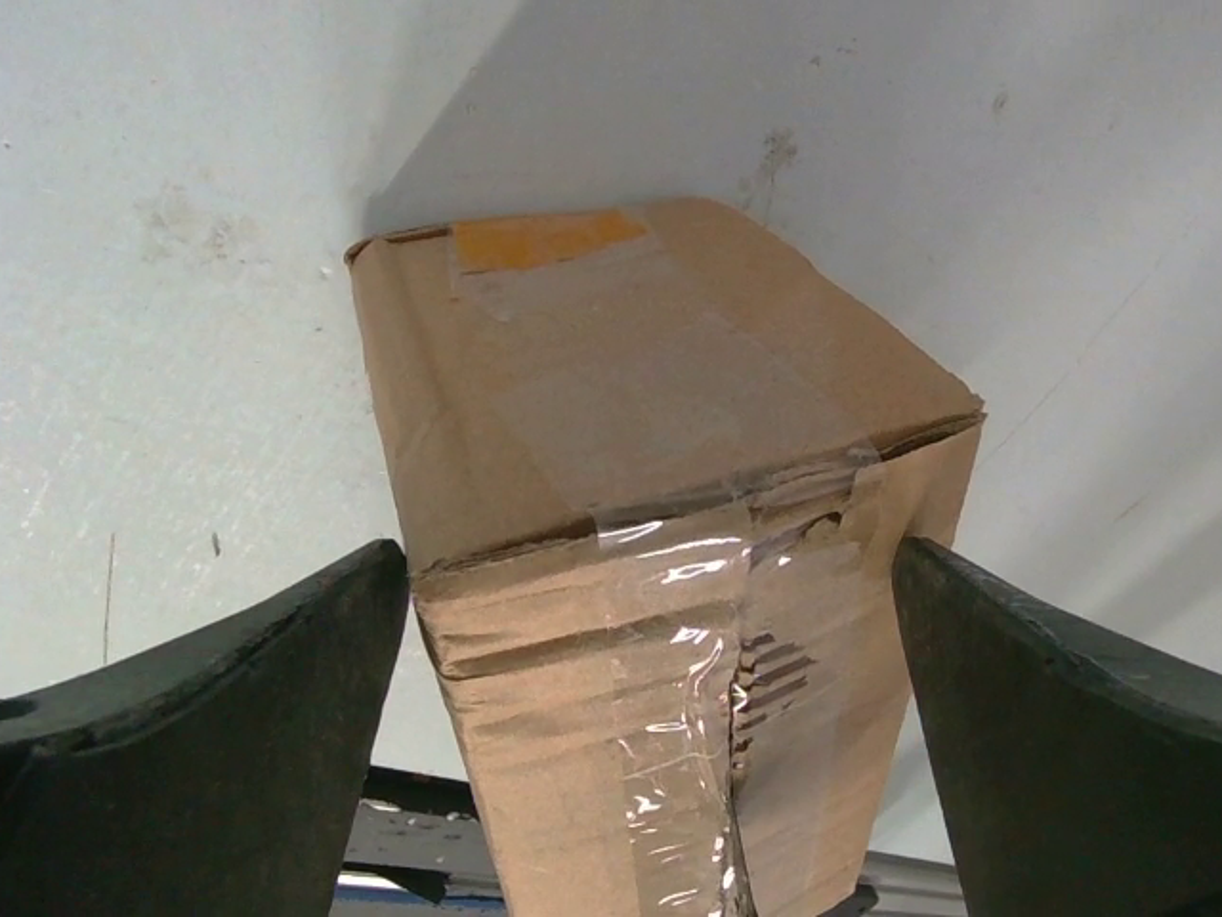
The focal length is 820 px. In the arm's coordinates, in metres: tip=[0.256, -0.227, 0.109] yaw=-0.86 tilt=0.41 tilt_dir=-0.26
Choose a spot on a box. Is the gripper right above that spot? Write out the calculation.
Box: at (680, 440)
Where the gripper would land: (647, 558)
Offset right in the image ≈ 0.006 m
Offset up in the image ≈ 0.025 m
Image right, in the arm's axes = (cos(yaw), sin(yaw)) = (cos(-0.86), sin(-0.86)) = (0.652, -0.758)
Image up, in the arm's axes = (-sin(yaw), cos(yaw)) = (0.758, 0.652)
Move = offset right × image right + offset up × image up = 0.006 × (0.652, -0.758) + 0.025 × (0.758, 0.652) = (0.023, 0.012) m
Target = tip + move = (0.256, -0.227) + (0.023, 0.012) = (0.279, -0.215) m
Distance to move = √(0.023² + 0.012²) = 0.026 m
Lined up (within 0.02 m)? 0.026 ≥ 0.02, so no
